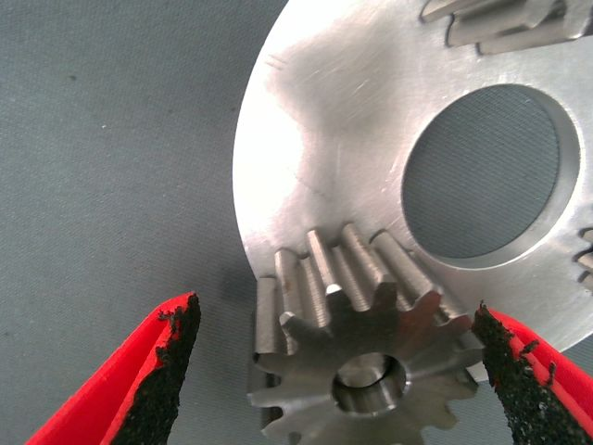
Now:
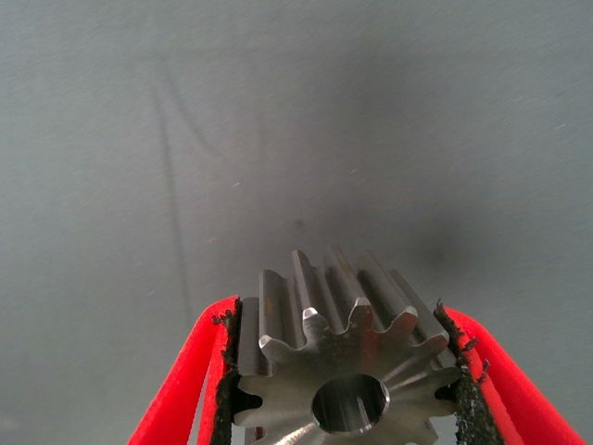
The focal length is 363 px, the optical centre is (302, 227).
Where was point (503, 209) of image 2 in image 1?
[137, 281]
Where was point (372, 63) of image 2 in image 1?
out of view
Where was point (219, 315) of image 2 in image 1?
on the gripper
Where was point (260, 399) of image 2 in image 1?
on the gripper
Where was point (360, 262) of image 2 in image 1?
on the gripper
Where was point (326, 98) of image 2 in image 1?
out of view
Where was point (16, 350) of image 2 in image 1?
out of view
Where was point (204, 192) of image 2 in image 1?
out of view
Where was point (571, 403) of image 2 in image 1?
out of view
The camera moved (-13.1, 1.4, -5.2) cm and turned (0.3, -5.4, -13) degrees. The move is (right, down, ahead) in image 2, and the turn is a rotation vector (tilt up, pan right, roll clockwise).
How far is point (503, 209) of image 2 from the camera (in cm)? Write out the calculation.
In image 1: (137, 281)
Lens distortion: small
With the camera's turn undone = (137, 281) rotated by (-0.3, 5.4, 13) degrees = (169, 248)
Disparity in x = 169 - 503 = -334 px
Pixels from centre = 169 - 302 = -133 px
Depth = (focal length * move right - pixels from centre * move ahead) / disparity = (363 * (-13.1) - (-133) * (-5.2)) / (-334) = (-4755.3 - 691.6) / (-334) = -5446.9 / (-334) = 16.3 cm
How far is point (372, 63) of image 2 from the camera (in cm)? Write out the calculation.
In image 1: out of view, so can't triangulate
Estimated depth: about 14.6 cm
